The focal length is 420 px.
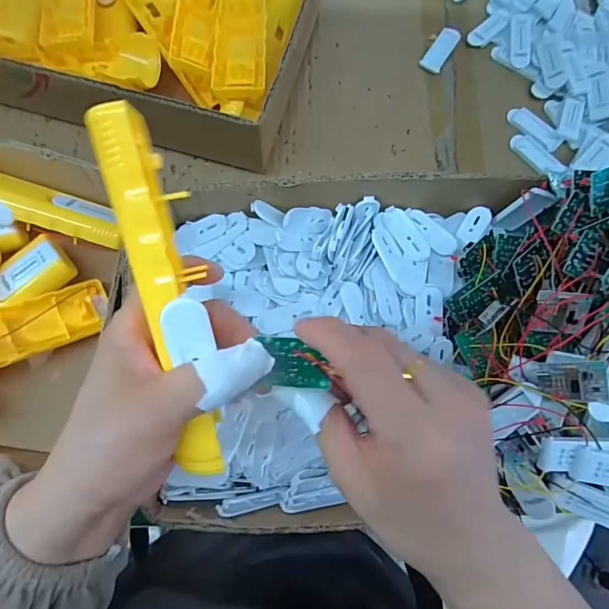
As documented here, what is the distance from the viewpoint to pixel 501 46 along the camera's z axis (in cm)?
44.6

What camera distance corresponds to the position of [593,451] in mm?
261

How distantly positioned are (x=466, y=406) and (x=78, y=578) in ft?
0.625

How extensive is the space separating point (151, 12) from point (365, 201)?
275 millimetres

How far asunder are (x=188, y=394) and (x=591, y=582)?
1178mm

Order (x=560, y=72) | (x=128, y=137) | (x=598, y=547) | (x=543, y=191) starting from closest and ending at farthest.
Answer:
(x=128, y=137), (x=543, y=191), (x=560, y=72), (x=598, y=547)

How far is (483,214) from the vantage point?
34.1 cm

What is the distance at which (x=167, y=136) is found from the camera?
39.6 centimetres

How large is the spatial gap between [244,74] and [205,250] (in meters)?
0.148

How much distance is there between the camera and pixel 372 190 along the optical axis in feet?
1.140

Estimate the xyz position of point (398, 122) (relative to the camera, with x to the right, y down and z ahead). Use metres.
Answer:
(0.094, -0.183, 0.427)

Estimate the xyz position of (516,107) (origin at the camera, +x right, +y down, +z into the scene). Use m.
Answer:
(0.214, -0.199, 0.429)

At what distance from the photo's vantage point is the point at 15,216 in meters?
0.324

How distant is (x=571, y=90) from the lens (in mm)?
416

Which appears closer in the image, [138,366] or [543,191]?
[138,366]

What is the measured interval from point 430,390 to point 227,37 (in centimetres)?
34.4

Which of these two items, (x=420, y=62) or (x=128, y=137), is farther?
(x=420, y=62)

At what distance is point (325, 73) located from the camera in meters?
0.440

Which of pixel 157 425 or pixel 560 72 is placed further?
pixel 560 72

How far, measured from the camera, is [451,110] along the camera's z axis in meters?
0.430

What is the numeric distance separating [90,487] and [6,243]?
0.254 meters

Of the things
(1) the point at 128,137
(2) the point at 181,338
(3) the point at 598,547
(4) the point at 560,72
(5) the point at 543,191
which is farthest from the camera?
(3) the point at 598,547

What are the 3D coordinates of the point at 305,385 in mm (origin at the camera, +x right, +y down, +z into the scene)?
(1, 39, 204)
